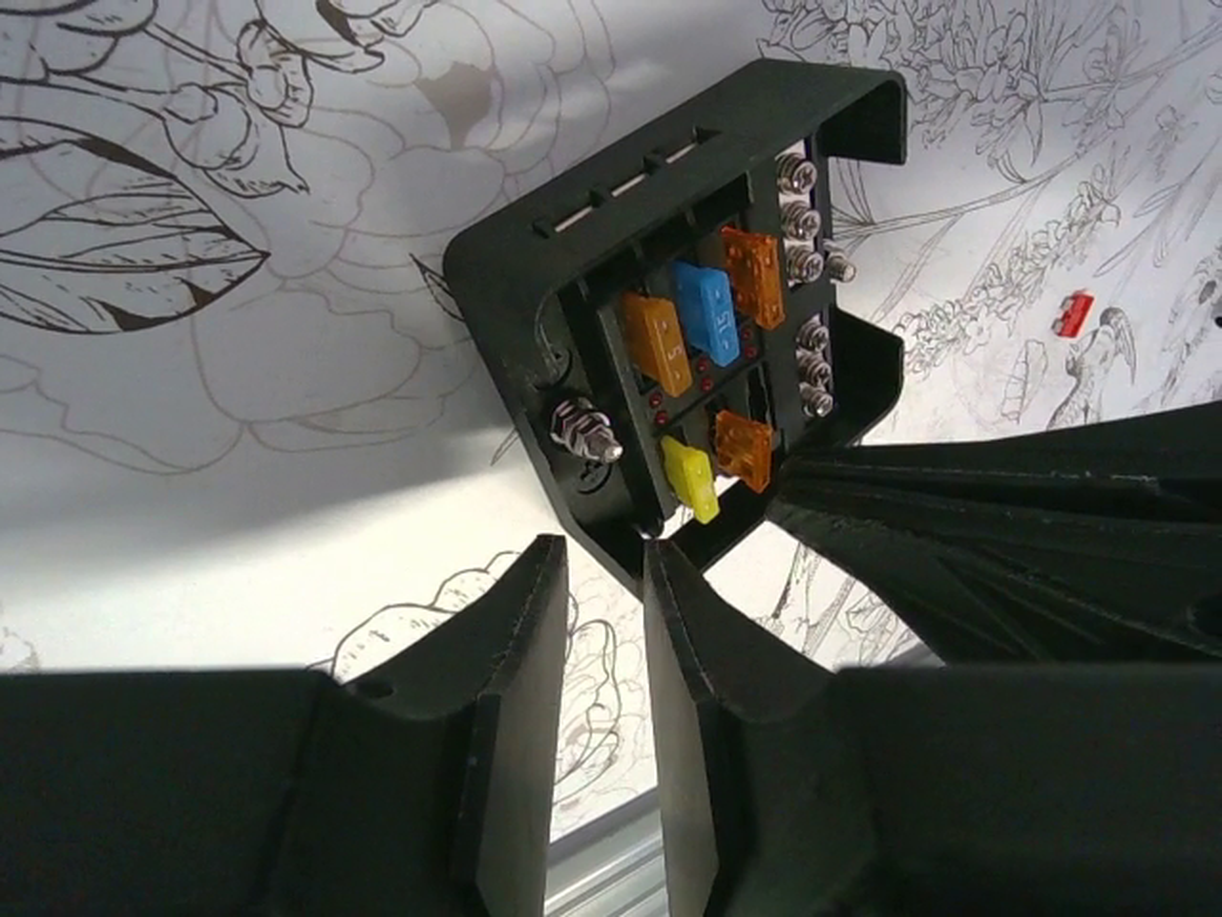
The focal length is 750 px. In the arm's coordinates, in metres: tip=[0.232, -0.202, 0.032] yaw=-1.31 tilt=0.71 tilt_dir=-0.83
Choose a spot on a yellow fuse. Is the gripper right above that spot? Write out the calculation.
Yellow fuse: pixel (690, 472)
Spot straight below the gripper: (508, 487)
Offset right in the picture ≈ 0.024 m
Offset up in the picture ≈ 0.012 m
Picture right, in the arm's axes = (cos(yaw), sin(yaw)) = (cos(-1.31), sin(-1.31)) = (0.258, -0.966)
Picture up, in the arm's axes = (-sin(yaw), cos(yaw)) = (0.966, 0.258)
Move = offset right × picture right + offset up × picture up = 0.024 × (0.258, -0.966) + 0.012 × (0.966, 0.258) = (0.018, -0.020) m
Goal = tip + move = (0.232, -0.202) + (0.018, -0.020) = (0.250, -0.222) m
Length of the move = √(0.018² + (-0.020)²) = 0.027 m
Lined up (within 0.02 m)? 0.027 ≥ 0.02, so no
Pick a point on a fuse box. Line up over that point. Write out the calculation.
Fuse box: pixel (663, 339)
Spot straight below the gripper: (508, 487)
Offset right in the picture ≈ 0.017 m
Offset up in the picture ≈ 0.043 m
Picture right, in the arm's axes = (cos(yaw), sin(yaw)) = (cos(-1.31), sin(-1.31)) = (0.258, -0.966)
Picture up, in the arm's axes = (-sin(yaw), cos(yaw)) = (0.966, 0.258)
Move = offset right × picture right + offset up × picture up = 0.017 × (0.258, -0.966) + 0.043 × (0.966, 0.258) = (0.046, -0.005) m
Goal = tip + move = (0.232, -0.202) + (0.046, -0.005) = (0.278, -0.207) m
Length of the move = √(0.046² + (-0.005)²) = 0.046 m
Lined up to begin with (within 0.02 m)? 0.046 ≥ 0.02, so no
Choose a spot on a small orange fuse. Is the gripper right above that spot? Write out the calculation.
Small orange fuse: pixel (739, 440)
Spot straight below the gripper: (508, 487)
Offset right in the picture ≈ 0.040 m
Offset up in the picture ≈ 0.013 m
Picture right, in the arm's axes = (cos(yaw), sin(yaw)) = (cos(-1.31), sin(-1.31)) = (0.258, -0.966)
Picture up, in the arm's axes = (-sin(yaw), cos(yaw)) = (0.966, 0.258)
Move = offset right × picture right + offset up × picture up = 0.040 × (0.258, -0.966) + 0.013 × (0.966, 0.258) = (0.023, -0.035) m
Goal = tip + move = (0.232, -0.202) + (0.023, -0.035) = (0.255, -0.237) m
Length of the move = √(0.023² + (-0.035)²) = 0.042 m
Lined up (within 0.02 m)? 0.042 ≥ 0.02, so no
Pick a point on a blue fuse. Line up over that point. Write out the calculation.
Blue fuse: pixel (701, 287)
Spot straight below the gripper: (508, 487)
Offset right in the picture ≈ 0.026 m
Offset up in the picture ≈ 0.050 m
Picture right, in the arm's axes = (cos(yaw), sin(yaw)) = (cos(-1.31), sin(-1.31)) = (0.258, -0.966)
Picture up, in the arm's axes = (-sin(yaw), cos(yaw)) = (0.966, 0.258)
Move = offset right × picture right + offset up × picture up = 0.026 × (0.258, -0.966) + 0.050 × (0.966, 0.258) = (0.055, -0.012) m
Goal = tip + move = (0.232, -0.202) + (0.055, -0.012) = (0.287, -0.214) m
Length of the move = √(0.055² + (-0.012)²) = 0.056 m
Lined up to begin with (within 0.02 m)? 0.056 ≥ 0.02, so no
